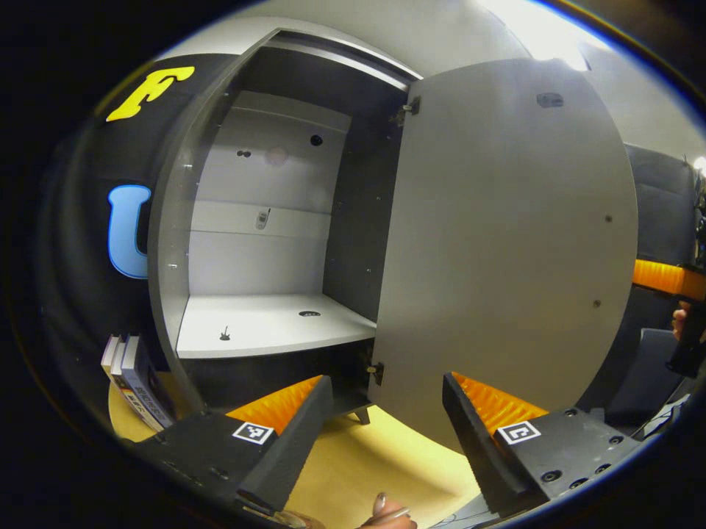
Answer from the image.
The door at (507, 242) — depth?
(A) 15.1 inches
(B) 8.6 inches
B

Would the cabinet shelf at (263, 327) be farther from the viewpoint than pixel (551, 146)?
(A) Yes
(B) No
A

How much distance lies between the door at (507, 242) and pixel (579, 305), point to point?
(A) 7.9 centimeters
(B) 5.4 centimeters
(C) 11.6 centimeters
C

